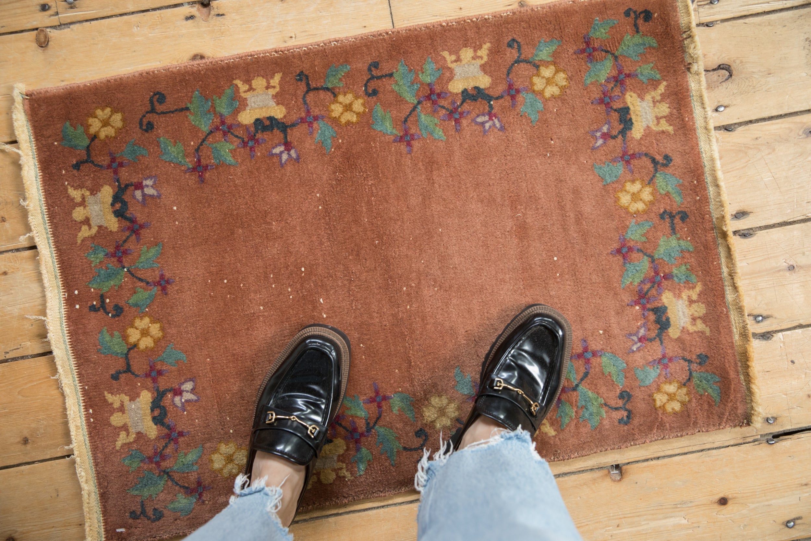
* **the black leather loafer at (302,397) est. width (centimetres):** 8.9
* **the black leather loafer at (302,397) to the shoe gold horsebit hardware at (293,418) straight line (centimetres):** 2.4
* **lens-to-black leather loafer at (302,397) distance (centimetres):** 60.7
